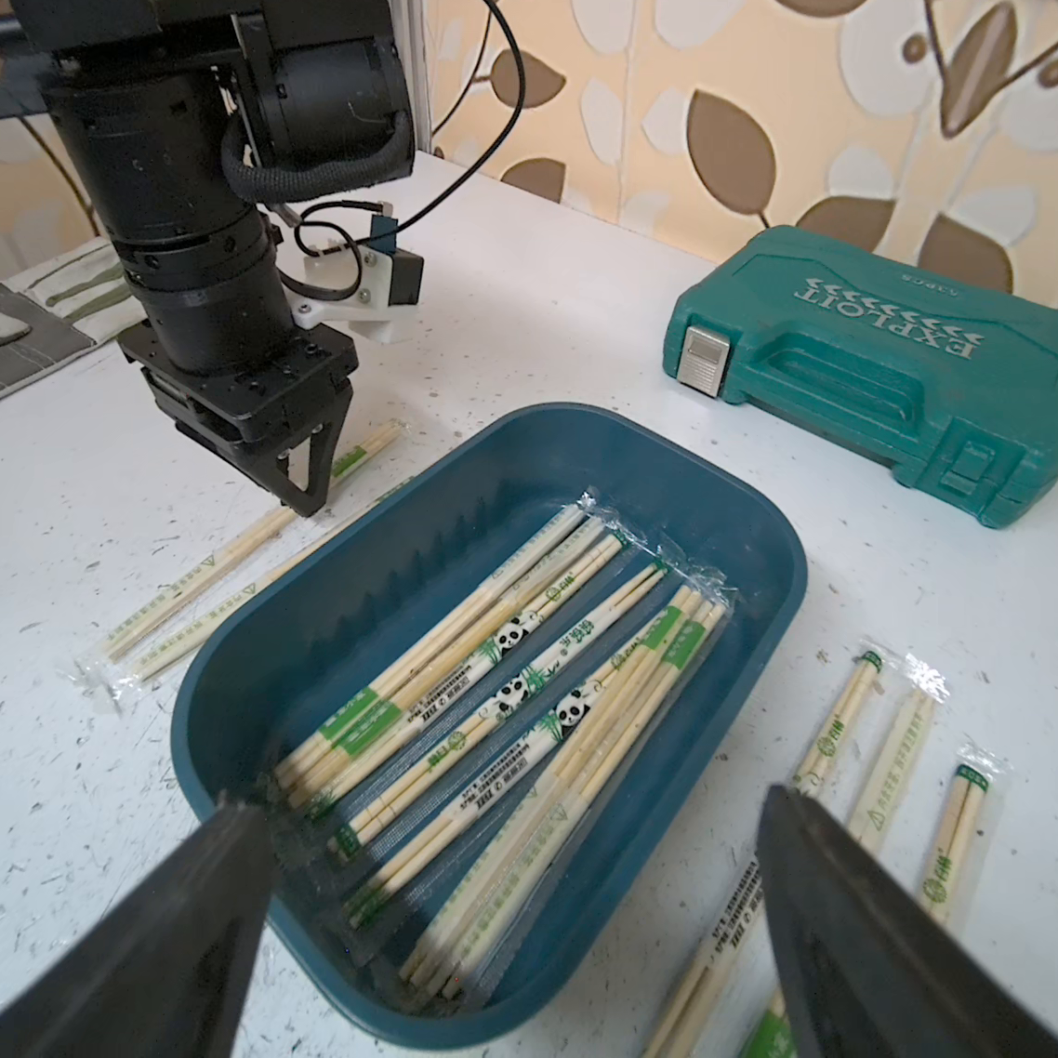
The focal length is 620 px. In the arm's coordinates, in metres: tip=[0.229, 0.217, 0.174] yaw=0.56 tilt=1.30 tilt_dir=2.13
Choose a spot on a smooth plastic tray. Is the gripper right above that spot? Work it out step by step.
Smooth plastic tray: at (313, 637)
Spot straight below the gripper: (499, 1009)
Gap right in the picture ~ -0.085 m
Gap up in the picture ~ 0.129 m
Picture right, in the arm's axes = (cos(yaw), sin(yaw)) = (cos(0.56), sin(0.56)) = (0.847, 0.531)
Picture up, in the arm's axes = (-sin(yaw), cos(yaw)) = (-0.531, 0.847)
Move = gap right * picture right + gap up * picture up = -0.085 * (0.847, 0.531) + 0.129 * (-0.531, 0.847) = (-0.140, 0.064) m
New position = tip + move = (0.229, 0.217) + (-0.140, 0.064) = (0.089, 0.281) m
Length of the move = sqrt((-0.140)**2 + 0.064**2) = 0.154 m
Lined up (within 0.02 m)? 0.154 >= 0.02, so no
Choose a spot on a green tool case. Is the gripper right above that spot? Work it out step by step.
Green tool case: at (939, 374)
Spot straight below the gripper: (499, 1009)
Gap right in the picture ~ 0.271 m
Gap up in the picture ~ 0.304 m
Picture right, in the arm's axes = (cos(yaw), sin(yaw)) = (cos(0.56), sin(0.56)) = (0.847, 0.531)
Picture up, in the arm's axes = (-sin(yaw), cos(yaw)) = (-0.531, 0.847)
Move = gap right * picture right + gap up * picture up = 0.271 * (0.847, 0.531) + 0.304 * (-0.531, 0.847) = (0.068, 0.401) m
New position = tip + move = (0.229, 0.217) + (0.068, 0.401) = (0.297, 0.618) m
Length of the move = sqrt(0.068**2 + 0.401**2) = 0.407 m
Lined up (within 0.02 m)? 0.407 >= 0.02, so no
